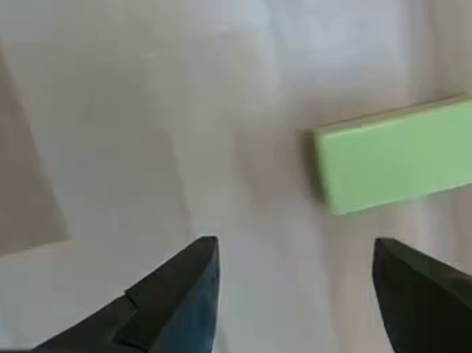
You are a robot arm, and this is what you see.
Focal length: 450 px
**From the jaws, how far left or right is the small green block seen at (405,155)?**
4.1 cm to the right

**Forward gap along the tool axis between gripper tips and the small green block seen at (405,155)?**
5.2 cm

